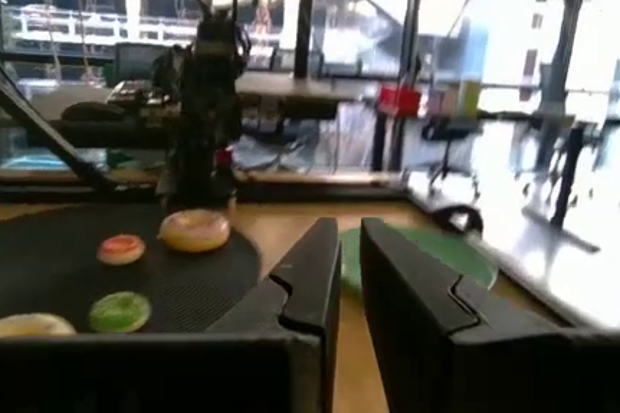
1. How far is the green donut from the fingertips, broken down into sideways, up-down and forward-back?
Go 17.9cm to the left, 21.5cm down and 23.7cm forward.
